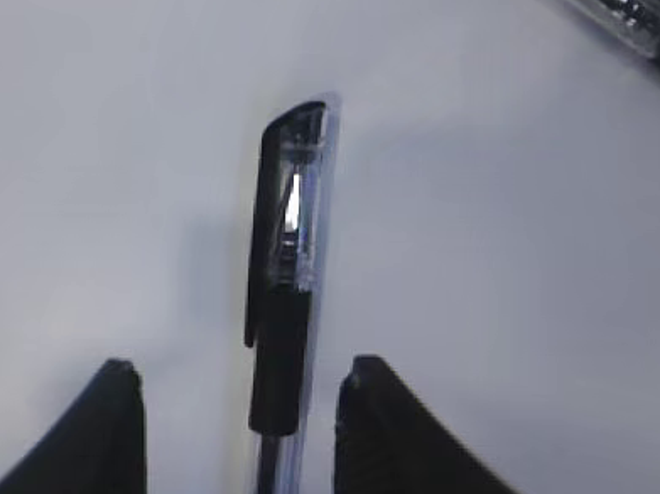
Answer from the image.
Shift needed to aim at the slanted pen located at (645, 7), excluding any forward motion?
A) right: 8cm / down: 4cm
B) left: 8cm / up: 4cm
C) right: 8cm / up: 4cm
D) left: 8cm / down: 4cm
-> C) right: 8cm / up: 4cm
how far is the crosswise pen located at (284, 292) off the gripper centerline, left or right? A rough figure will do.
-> Right: 1cm
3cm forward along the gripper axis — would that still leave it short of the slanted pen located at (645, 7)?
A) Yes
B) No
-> A) Yes
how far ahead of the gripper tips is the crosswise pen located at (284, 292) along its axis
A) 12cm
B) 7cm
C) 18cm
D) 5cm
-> D) 5cm
